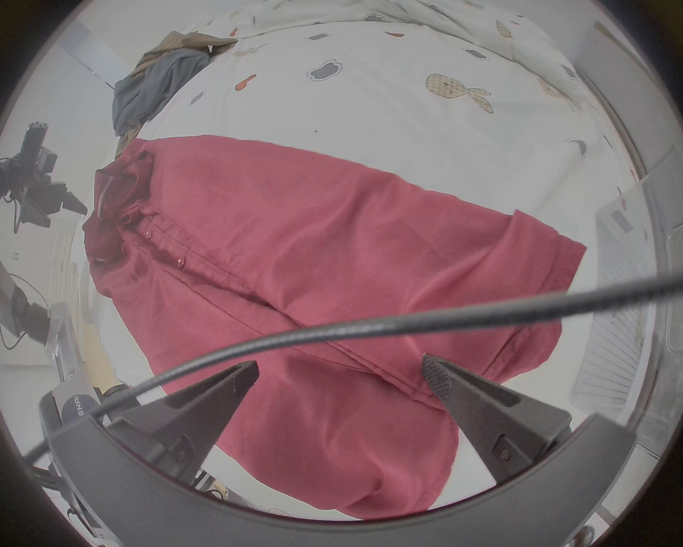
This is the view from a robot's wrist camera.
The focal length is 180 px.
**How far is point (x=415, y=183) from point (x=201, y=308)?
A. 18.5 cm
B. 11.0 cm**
A. 18.5 cm

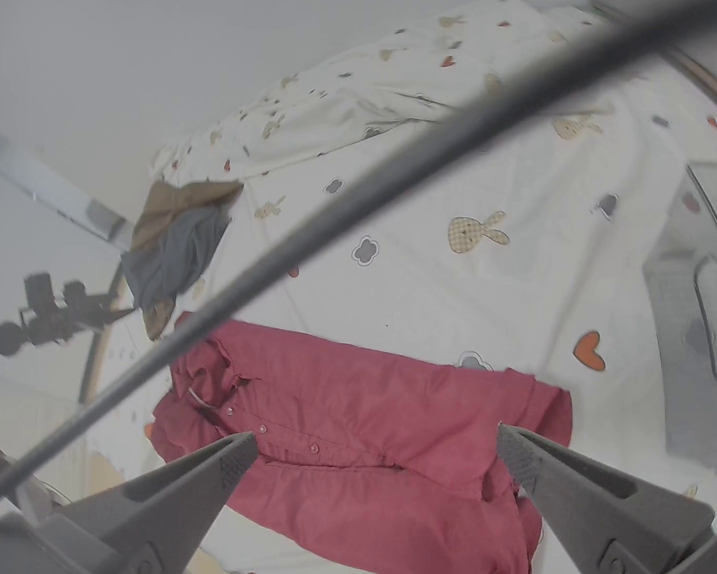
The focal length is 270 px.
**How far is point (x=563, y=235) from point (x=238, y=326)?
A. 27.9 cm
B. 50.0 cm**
B. 50.0 cm

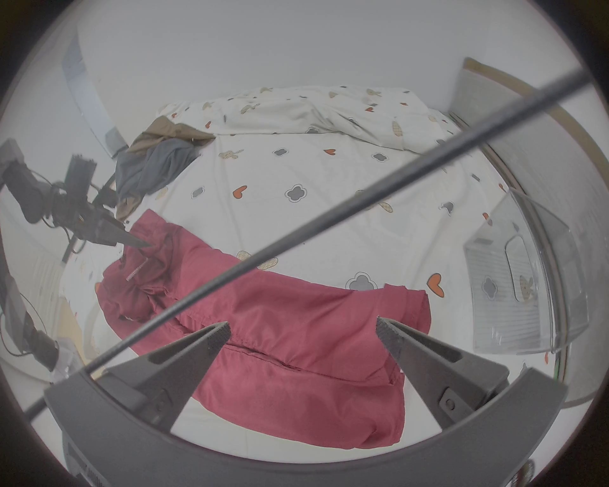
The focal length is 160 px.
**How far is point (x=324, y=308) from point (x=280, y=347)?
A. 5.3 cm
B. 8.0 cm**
B. 8.0 cm

